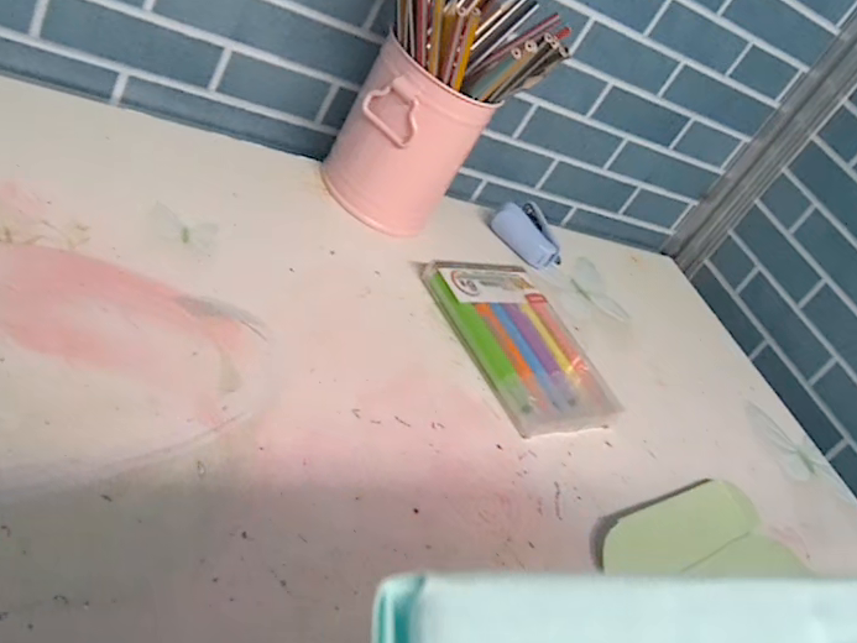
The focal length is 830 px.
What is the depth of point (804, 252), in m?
0.87
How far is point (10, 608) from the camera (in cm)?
30.4
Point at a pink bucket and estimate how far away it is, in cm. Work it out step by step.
Location: (409, 134)
Edges: (355, 215), (437, 81)
Size in pixels = √((437 - 355)² + (215 - 81)²) = 157 px
Real size ≈ 11.2 cm
Distance from the camera = focal length × real size / size in pixels = 830 × 11.2 / 157 = 59.2 cm
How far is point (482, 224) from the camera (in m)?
0.73
